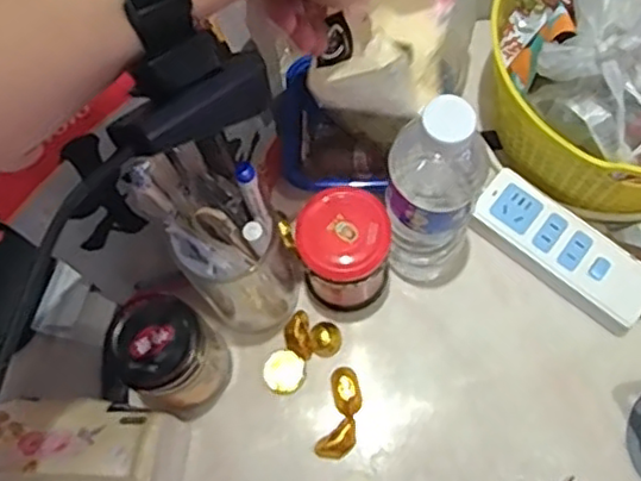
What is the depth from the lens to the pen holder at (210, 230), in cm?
48.5
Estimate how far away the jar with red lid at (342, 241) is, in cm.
54.2
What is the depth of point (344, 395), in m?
0.540
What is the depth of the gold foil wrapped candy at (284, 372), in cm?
56.0
